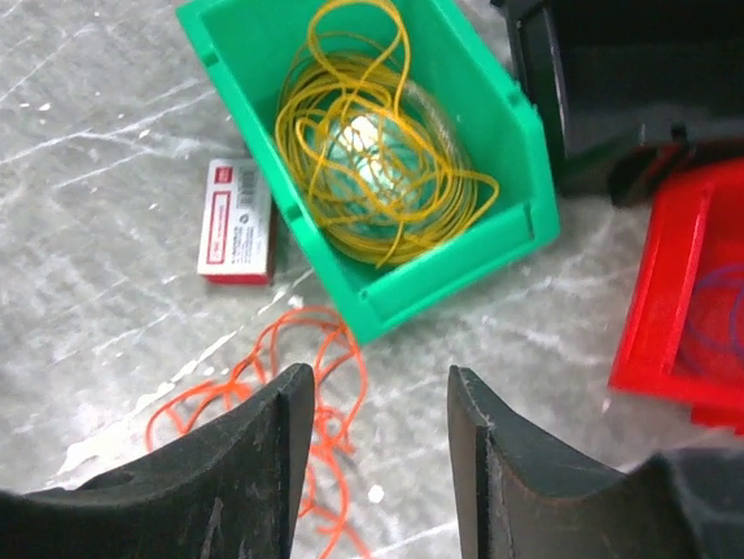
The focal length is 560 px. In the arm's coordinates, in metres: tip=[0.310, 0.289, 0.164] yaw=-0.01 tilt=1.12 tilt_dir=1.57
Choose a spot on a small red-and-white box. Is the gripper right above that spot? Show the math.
Small red-and-white box: pixel (236, 230)
Where the gripper would land: (393, 417)
Error right in the image ≈ -0.087 m
Error up in the image ≈ 0.099 m
Image right, in the arm's axes = (cos(yaw), sin(yaw)) = (cos(-0.01), sin(-0.01)) = (1.000, -0.010)
Image up, in the arm's axes = (-sin(yaw), cos(yaw)) = (0.010, 1.000)
Move = error right × image right + error up × image up = -0.087 × (1.000, -0.010) + 0.099 × (0.010, 1.000) = (-0.086, 0.100) m
Goal = tip + move = (0.310, 0.289) + (-0.086, 0.100) = (0.224, 0.389) m
Length of the move = √((-0.086)² + 0.100²) = 0.132 m
Lined up (within 0.02 m)? 0.132 ≥ 0.02, so no
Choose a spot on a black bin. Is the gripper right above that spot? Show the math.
Black bin: pixel (675, 84)
Where the gripper would land: (393, 417)
Error right in the image ≈ 0.171 m
Error up in the image ≈ 0.201 m
Image right, in the arm's axes = (cos(yaw), sin(yaw)) = (cos(-0.01), sin(-0.01)) = (1.000, -0.010)
Image up, in the arm's axes = (-sin(yaw), cos(yaw)) = (0.010, 1.000)
Move = error right × image right + error up × image up = 0.171 × (1.000, -0.010) + 0.201 × (0.010, 1.000) = (0.173, 0.199) m
Goal = tip + move = (0.310, 0.289) + (0.173, 0.199) = (0.483, 0.488) m
Length of the move = √(0.173² + 0.199²) = 0.264 m
Lined up (within 0.02 m)? 0.264 ≥ 0.02, so no
